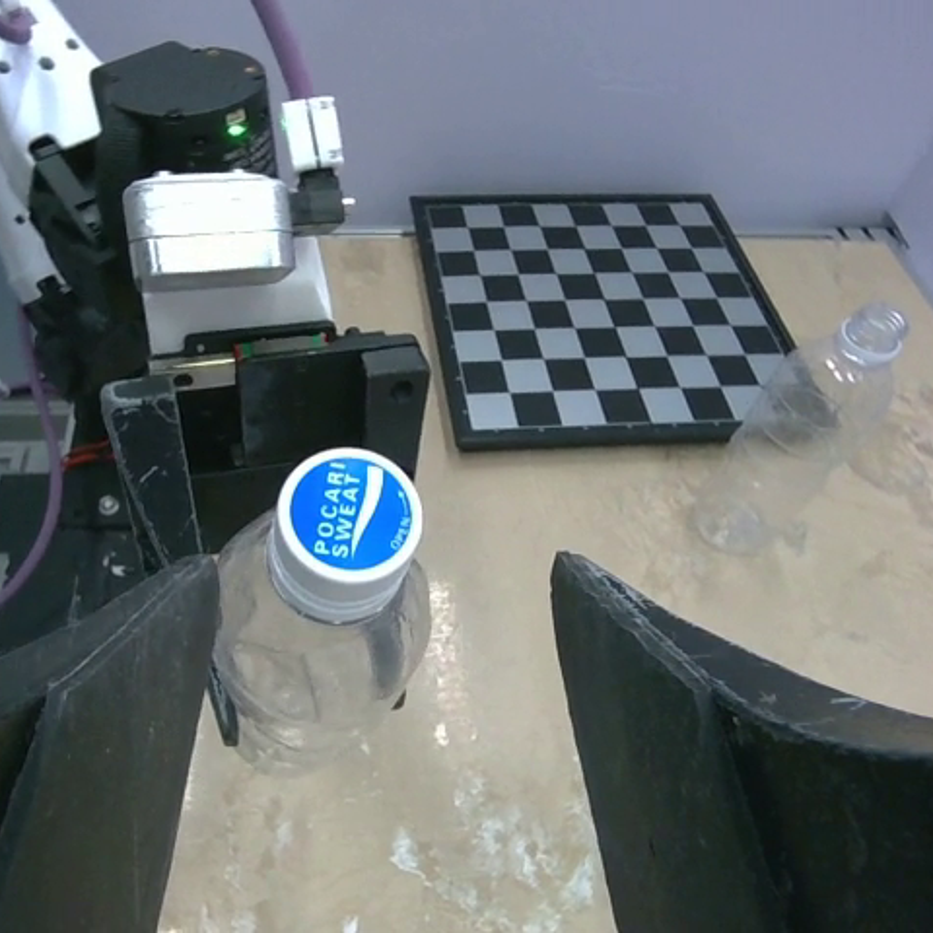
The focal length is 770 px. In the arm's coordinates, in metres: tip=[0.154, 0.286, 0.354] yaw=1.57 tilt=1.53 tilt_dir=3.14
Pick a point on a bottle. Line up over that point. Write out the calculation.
Bottle: pixel (827, 397)
Spot straight below the gripper: (383, 570)
Offset right in the picture ≈ 0.263 m
Offset up in the picture ≈ 0.225 m
Picture right, in the arm's axes = (cos(yaw), sin(yaw)) = (cos(1.57), sin(1.57)) = (0.001, 1.000)
Picture up, in the arm's axes = (-sin(yaw), cos(yaw)) = (-1.000, 0.001)
Move = offset right × picture right + offset up × picture up = 0.263 × (0.001, 1.000) + 0.225 × (-1.000, 0.001) = (-0.225, 0.263) m
Target = tip + move = (0.154, 0.286) + (-0.225, 0.263) = (-0.071, 0.549) m
Distance to move = √((-0.225)² + 0.263²) = 0.346 m
Lined up before moving (within 0.02 m)? 0.346 ≥ 0.02, so no
